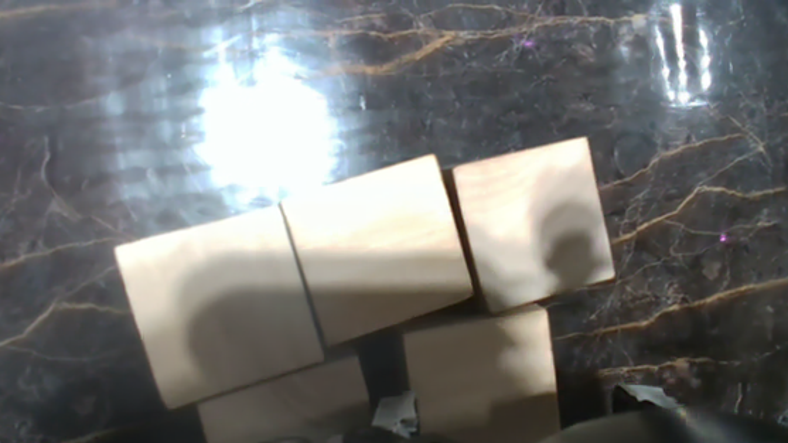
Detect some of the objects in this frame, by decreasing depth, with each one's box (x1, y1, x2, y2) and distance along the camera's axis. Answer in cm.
light wooden block: [454, 139, 614, 311]; 20.7 cm
light wooden block: [282, 156, 473, 344]; 19.7 cm
light wooden block: [116, 207, 323, 408]; 18.9 cm

